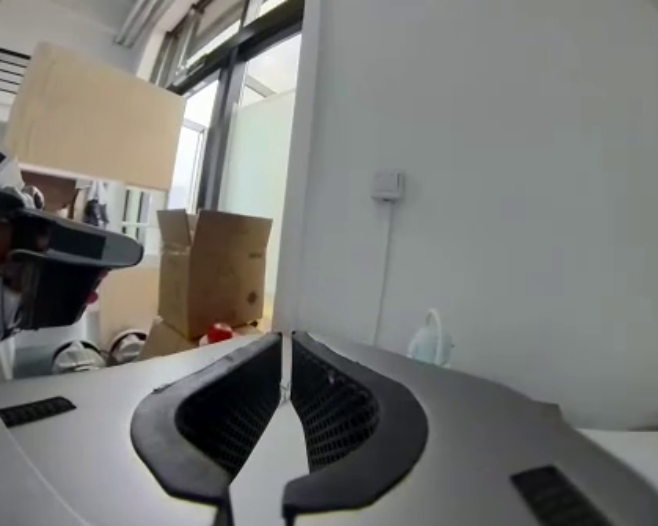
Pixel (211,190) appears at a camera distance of 145.7 cm.
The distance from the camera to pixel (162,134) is 106.8 cm.
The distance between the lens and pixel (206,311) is 72.1 cm.
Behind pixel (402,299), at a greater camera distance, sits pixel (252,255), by 22.9 cm.
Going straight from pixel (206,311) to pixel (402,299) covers 60.4 cm.
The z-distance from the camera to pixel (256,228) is 85.7 cm.
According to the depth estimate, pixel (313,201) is 76.9 cm from the camera.
